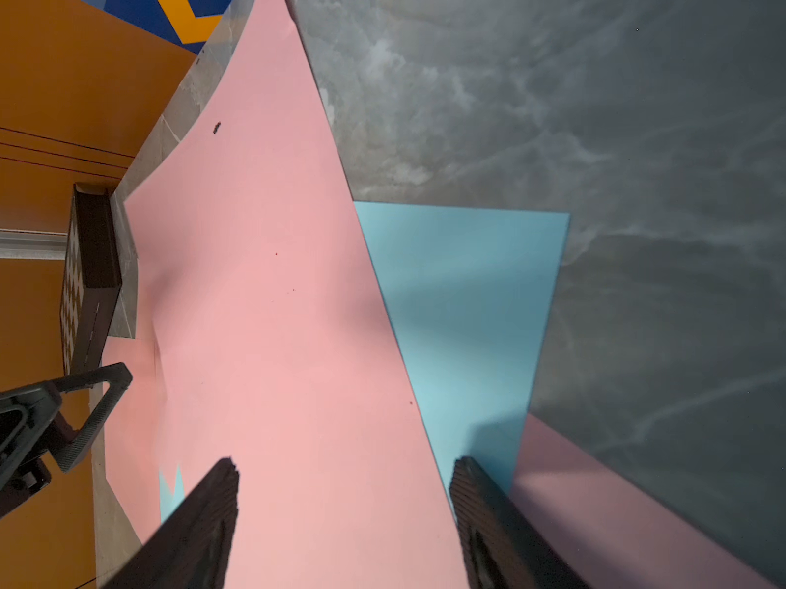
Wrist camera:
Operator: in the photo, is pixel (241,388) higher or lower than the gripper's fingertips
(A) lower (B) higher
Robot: B
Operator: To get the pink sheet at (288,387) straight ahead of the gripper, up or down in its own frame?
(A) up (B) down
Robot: B
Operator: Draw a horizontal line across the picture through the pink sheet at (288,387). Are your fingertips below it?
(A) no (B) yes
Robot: B
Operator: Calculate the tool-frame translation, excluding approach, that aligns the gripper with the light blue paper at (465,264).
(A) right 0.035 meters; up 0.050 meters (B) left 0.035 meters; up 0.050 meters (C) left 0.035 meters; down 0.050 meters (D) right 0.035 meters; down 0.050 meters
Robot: A
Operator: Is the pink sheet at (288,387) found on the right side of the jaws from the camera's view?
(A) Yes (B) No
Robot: B
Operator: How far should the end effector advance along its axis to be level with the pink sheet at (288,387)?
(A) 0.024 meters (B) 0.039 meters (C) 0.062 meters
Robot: C
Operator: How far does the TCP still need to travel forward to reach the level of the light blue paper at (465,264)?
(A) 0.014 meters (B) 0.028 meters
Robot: B
